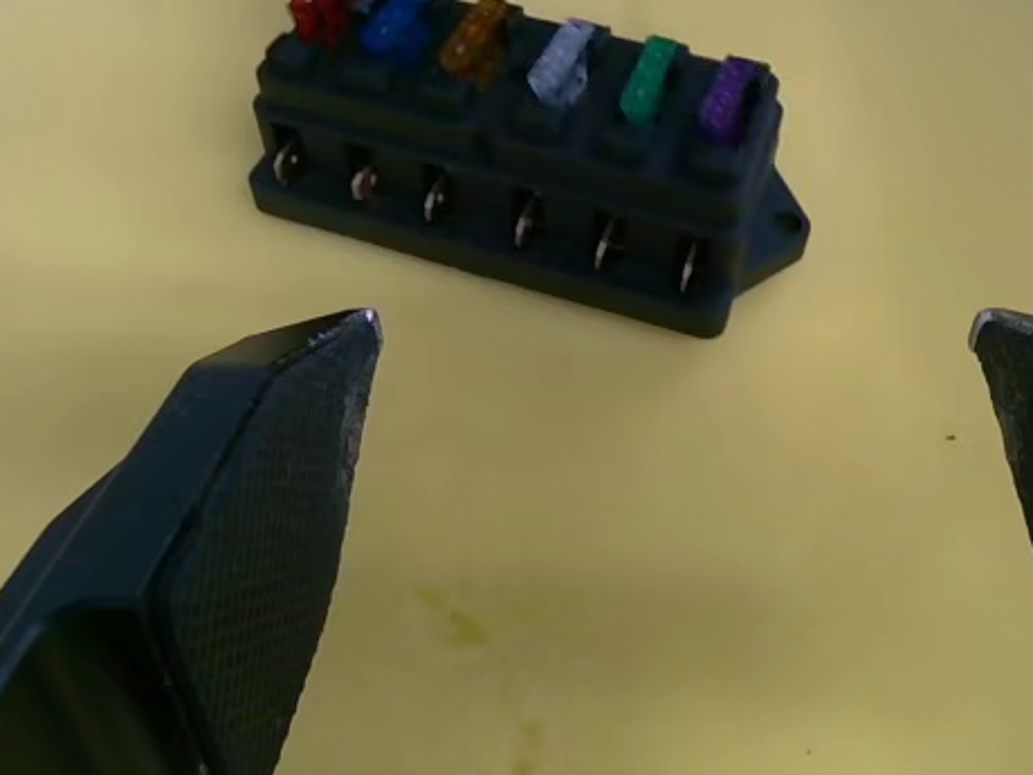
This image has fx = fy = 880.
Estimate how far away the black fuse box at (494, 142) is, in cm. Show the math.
True size ≈ 10.8 cm
Endpoints: (260, 84), (806, 221)
Size in the image = sqrt((806 - 260)^2 + (221 - 84)^2) = 563 px
Distance from the camera = focal length * true size / size in the image = 880 * 10.8 / 563 = 16.9 cm
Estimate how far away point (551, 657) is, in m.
0.132
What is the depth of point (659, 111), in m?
0.157
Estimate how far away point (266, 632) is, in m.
0.068
